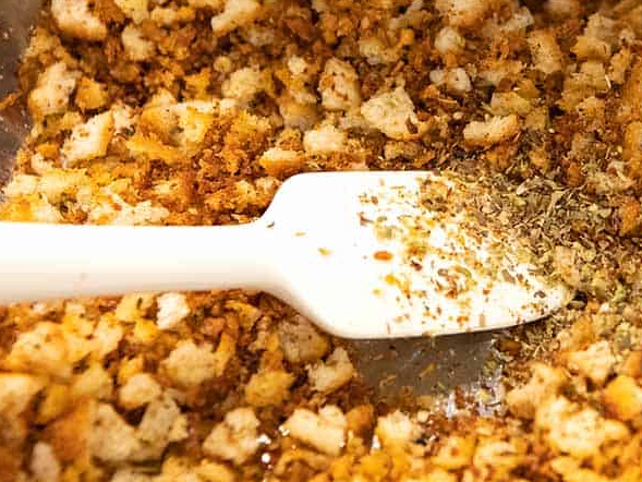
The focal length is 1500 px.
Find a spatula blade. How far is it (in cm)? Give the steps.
Position in the image: (399, 261)
Opposite edges: (261, 221), (564, 302)
Size in the image = √((564 - 261)² + (302 - 221)²) = 314 px
Real size ≈ 6.8 cm
Distance from the camera = focal length · real size / size in the image = 1500 · 6.8 / 314 = 32.5 cm
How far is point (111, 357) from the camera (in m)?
0.32
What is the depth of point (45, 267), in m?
0.29
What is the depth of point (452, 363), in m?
0.34
